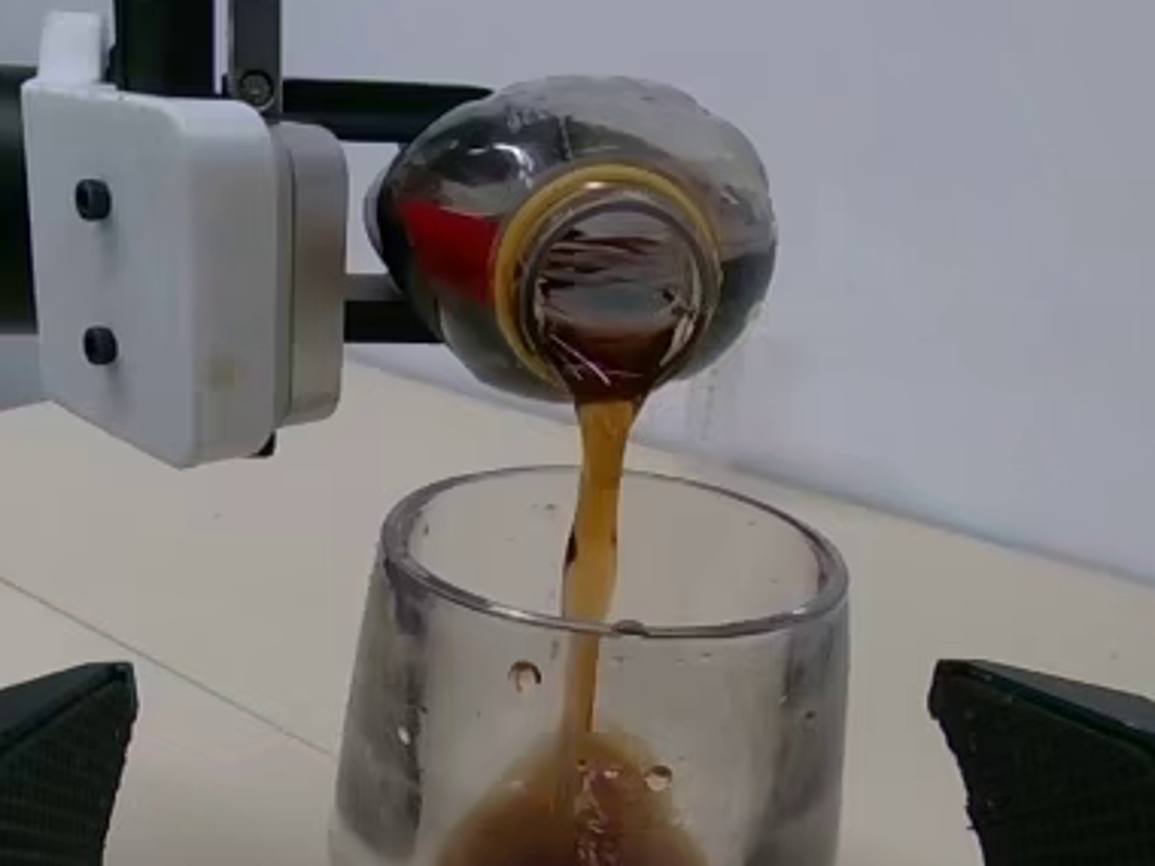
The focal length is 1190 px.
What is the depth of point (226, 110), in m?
0.148
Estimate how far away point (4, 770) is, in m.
0.074
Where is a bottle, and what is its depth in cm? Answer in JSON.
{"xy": [572, 223], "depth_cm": 15.7}
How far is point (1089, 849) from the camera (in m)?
0.080
